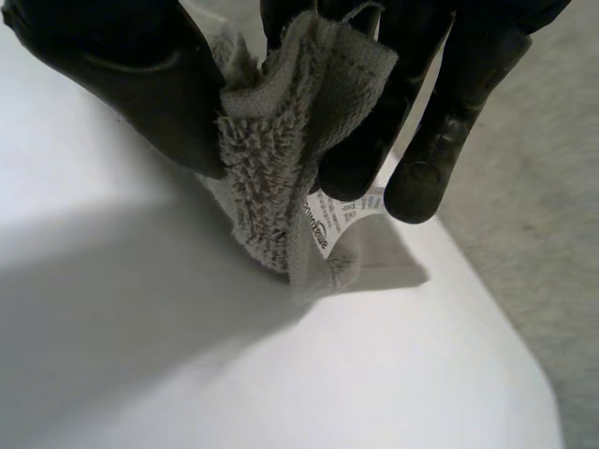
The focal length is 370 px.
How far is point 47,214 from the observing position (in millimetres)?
161

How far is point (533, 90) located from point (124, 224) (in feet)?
1.950

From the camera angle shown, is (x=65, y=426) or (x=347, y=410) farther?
(x=347, y=410)

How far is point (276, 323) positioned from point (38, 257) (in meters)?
0.127

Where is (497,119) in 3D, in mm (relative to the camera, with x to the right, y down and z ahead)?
(313, -159, 569)

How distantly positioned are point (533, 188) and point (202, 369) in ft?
1.892

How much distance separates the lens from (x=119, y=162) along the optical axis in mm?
207

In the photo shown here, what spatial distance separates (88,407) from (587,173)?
64.5cm

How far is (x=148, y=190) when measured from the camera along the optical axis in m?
0.210

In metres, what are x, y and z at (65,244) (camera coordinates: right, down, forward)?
(-0.101, 0.010, 0.160)

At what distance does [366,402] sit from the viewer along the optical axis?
23.9 centimetres

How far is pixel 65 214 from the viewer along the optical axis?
16.7 cm

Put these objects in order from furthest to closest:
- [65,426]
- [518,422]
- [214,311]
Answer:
[518,422] > [214,311] > [65,426]

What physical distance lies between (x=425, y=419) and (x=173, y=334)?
0.689ft

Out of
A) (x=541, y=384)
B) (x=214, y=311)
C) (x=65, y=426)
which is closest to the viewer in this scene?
(x=65, y=426)

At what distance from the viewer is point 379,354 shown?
281 millimetres

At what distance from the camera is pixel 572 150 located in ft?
1.734

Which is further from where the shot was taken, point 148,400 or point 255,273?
point 255,273

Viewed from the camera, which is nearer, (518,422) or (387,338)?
(387,338)

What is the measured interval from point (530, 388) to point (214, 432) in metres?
0.516

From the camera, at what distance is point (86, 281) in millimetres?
157

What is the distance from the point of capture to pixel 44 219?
159mm

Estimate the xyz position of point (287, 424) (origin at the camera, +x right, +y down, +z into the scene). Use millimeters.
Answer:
(-4, 104, 187)
